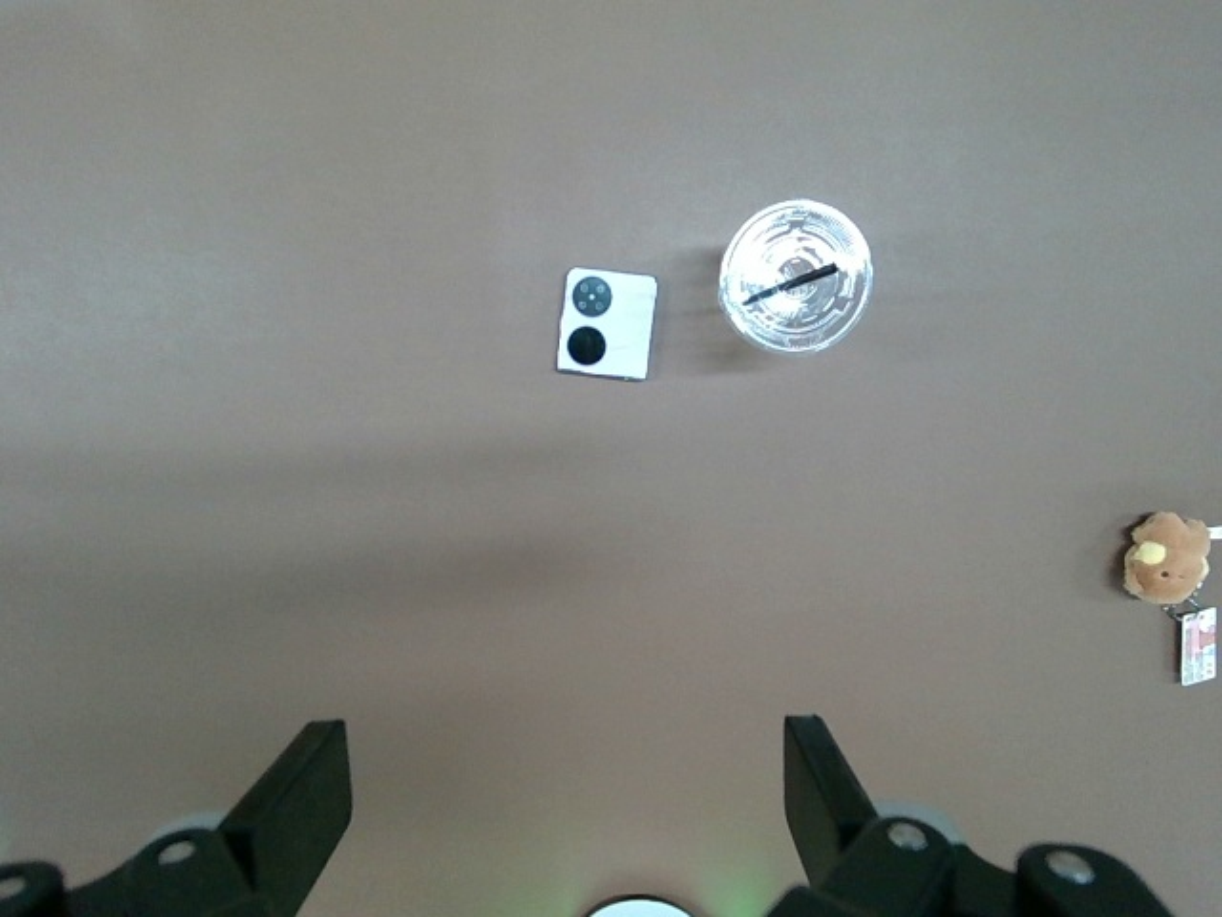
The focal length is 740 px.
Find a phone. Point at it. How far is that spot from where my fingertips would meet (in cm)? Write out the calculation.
Where the fingertips would meet: pixel (566, 730), depth ≈ 16.4 cm
Phone: pixel (608, 323), depth ≈ 60.8 cm
Ahead = object depth - fingertip depth = 60.8 - 16.4 = 44.4 cm
Right of the fingertips ≈ 0.5 cm
Down from the fingertips ≈ -17.3 cm
Straight-line distance = √(ahead² + right² + down²) = √(44.4² + 0.5² + (-17.3)²) = 47.7 cm
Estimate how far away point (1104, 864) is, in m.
0.094
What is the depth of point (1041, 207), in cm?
59.4
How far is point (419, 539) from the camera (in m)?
0.654
